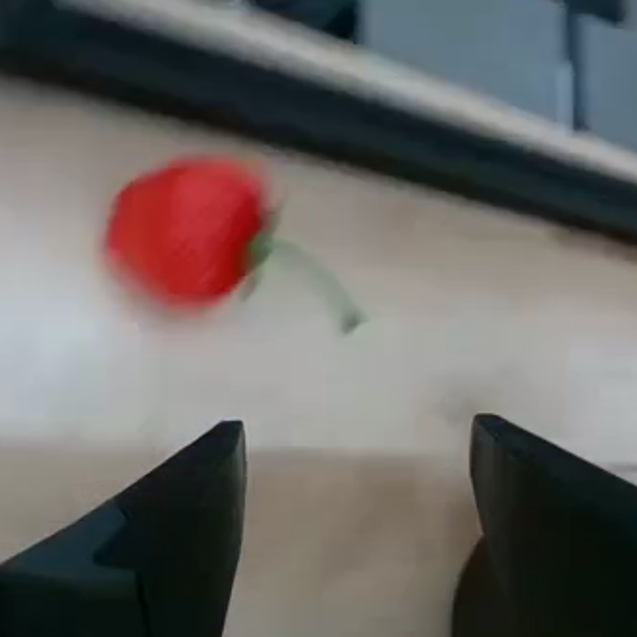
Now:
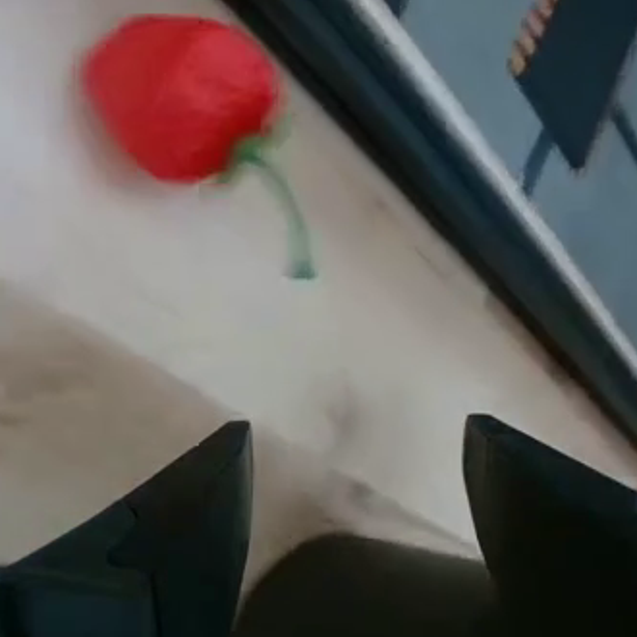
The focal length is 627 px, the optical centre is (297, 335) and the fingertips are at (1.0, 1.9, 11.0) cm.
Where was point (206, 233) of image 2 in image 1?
[259, 324]
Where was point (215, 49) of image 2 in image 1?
[195, 186]
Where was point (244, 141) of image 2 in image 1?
[251, 244]
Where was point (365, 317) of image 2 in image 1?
[438, 317]
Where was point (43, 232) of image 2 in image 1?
[130, 386]
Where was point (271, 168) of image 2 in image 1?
[287, 246]
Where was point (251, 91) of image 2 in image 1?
[238, 203]
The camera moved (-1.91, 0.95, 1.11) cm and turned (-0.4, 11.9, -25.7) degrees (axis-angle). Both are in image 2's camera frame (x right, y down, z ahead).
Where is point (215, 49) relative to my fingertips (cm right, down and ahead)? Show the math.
In image 1: (195, 186)
Lens distortion: small
Without the rotation = (195, 186) rotated by (0.4, -11.9, 25.7) degrees = (140, 114)
Shift in x = 140 − 215 = -75 px
Pixels from centre = 140 − 297 = -157 px
Depth = (focal length × move right − pixels from centre × move ahead) / shift = (627 × (-1.91) − (-157) × 1.11) / (-75) = (-1197.57 − (-174.27)) / (-75) = -1023.3 / (-75) = 13.6 cm
Right of the camera = (x − centre x) × depth / focal length = (215 − 297) × 13.6 / 627 = -1.8 cm
Down from the camera = (y − centre y) × depth / focal length = (49 − 335) × 13.6 / 627 = -6.2 cm
From the fingertips = (right, down, depth) − fingertips = (-1.8, -6.2, 13.6) − (1.0, 1.9, 11.0) = (-2.8, -8.1, 2.6) cm
Between the fingers? no
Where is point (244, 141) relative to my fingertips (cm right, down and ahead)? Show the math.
In image 1: (251, 244)
Lens distortion: small
Without the rotation = (251, 244) rotated by (0.4, -11.9, 25.7) degrees = (168, 196)
Shift in x = 168 − 244 = -76 px
Pixels from centre = 168 − 297 = -129 px
Depth = (focal length × move right − pixels from centre × move ahead) / shift = (627 × (-1.91) − (-129) × 1.11) / (-76) = (-1197.57 − (-143.19)) / (-76) = -1054.38 / (-76) = 13.9 cm
Right of the camera = (x − centre x) × depth / focal length = (244 − 297) × 13.9 / 627 = -1.2 cm
Down from the camera = (y − centre y) × depth / focal length = (141 − 335) × 13.9 / 627 = -4.3 cm
From the fingertips = (right, down, depth) − fingertips = (-1.2, -4.3, 13.9) − (1.0, 1.9, 11.0) = (-2.2, -6.2, 2.9) cm
Between the fingers? no
